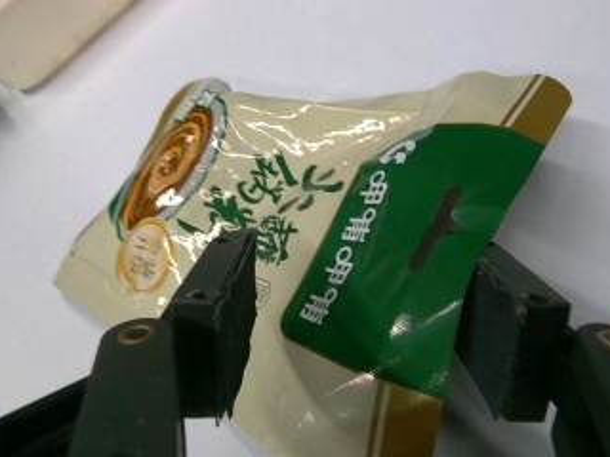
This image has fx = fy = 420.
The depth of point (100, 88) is twenty-seven centimetres.
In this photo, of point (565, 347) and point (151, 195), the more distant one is point (151, 195).
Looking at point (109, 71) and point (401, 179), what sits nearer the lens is point (401, 179).
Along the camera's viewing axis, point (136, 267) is sixteen centimetres out.
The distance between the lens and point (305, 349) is nine centimetres.
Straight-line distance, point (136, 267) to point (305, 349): nine centimetres.
